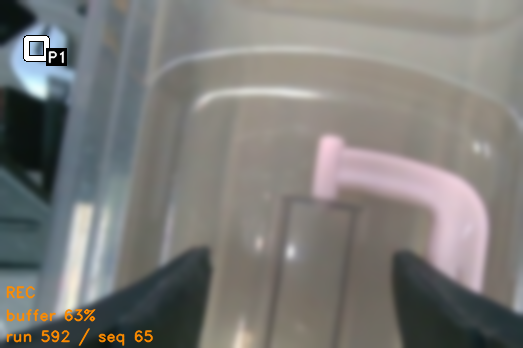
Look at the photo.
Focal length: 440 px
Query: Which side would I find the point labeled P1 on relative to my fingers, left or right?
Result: With the gripper as reference, the point labeled P1 sits to the left.
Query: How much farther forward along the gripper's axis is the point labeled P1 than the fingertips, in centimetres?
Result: For the fingertips to be even with the point labeled P1, the arm must advance 25.0 centimeters.
